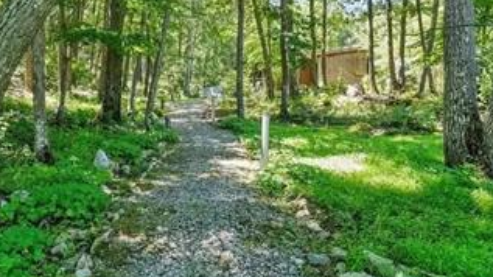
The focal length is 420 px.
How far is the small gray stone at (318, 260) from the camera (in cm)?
377.0
